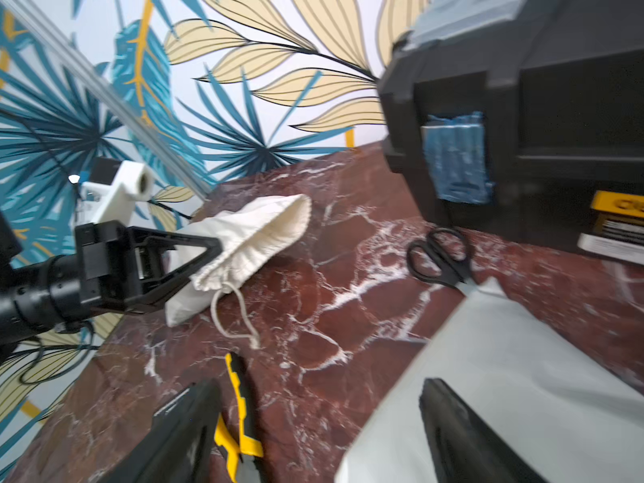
Tell me the distance between the camera and pixel (267, 139).

61.1cm.

Quick check: how far is pixel (153, 64) from pixel (457, 181)?

64.3cm.

In this image, is pixel (518, 95) over 30cm away from the camera? (yes/no)

No.

How far from pixel (294, 116) is pixel (267, 139)?

9.7cm.

how far away is pixel (438, 388) from the camera in this shot

8.8cm.

